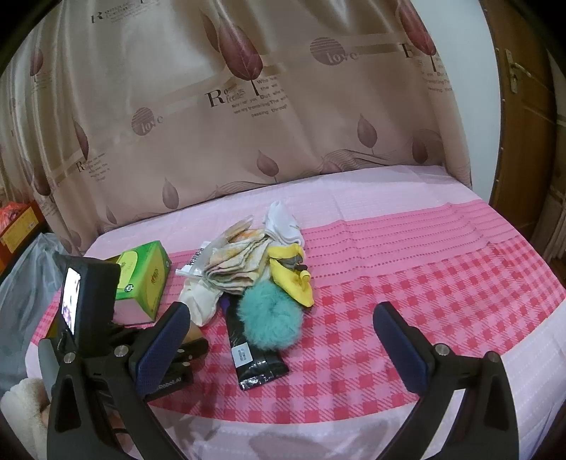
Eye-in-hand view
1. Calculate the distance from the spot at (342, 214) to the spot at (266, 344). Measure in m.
The distance is about 0.274 m.
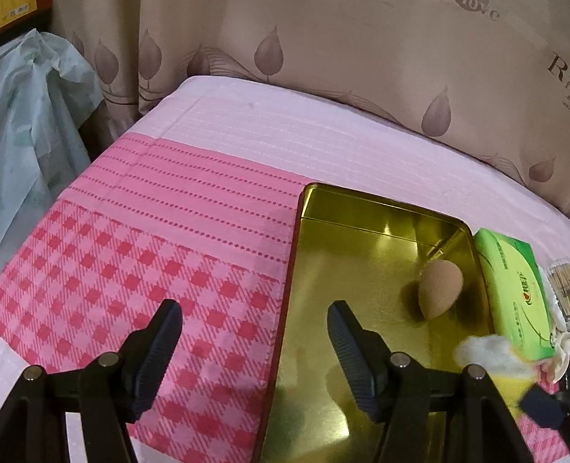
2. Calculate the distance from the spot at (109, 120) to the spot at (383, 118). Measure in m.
The distance is about 0.557 m.
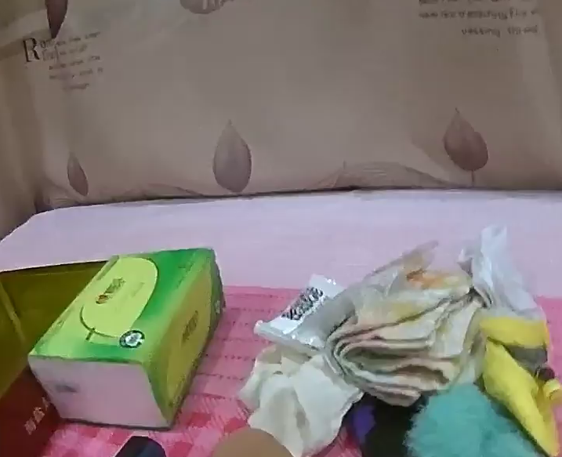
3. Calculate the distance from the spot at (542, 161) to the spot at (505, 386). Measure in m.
The distance is about 0.355 m.
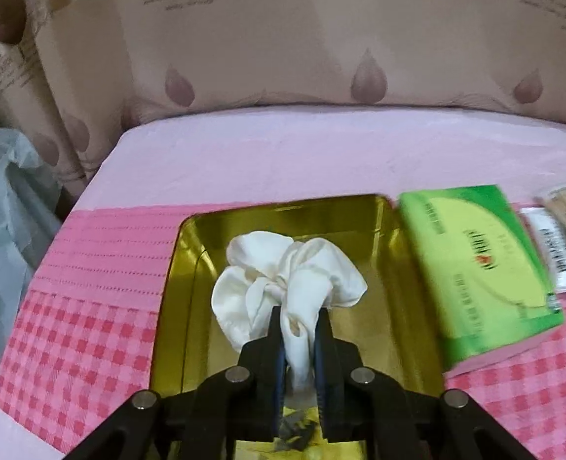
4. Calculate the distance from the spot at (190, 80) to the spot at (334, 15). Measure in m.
The distance is about 0.240 m.
